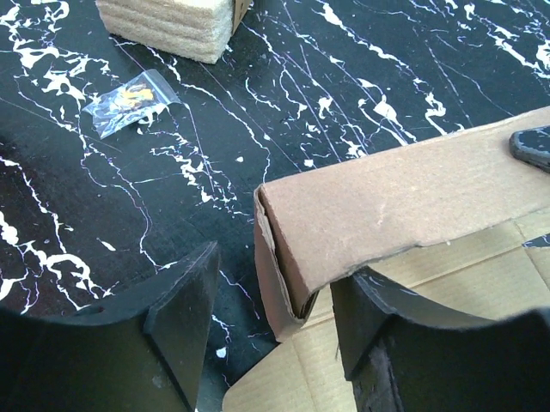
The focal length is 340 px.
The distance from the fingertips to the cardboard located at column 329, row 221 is 4 cm.
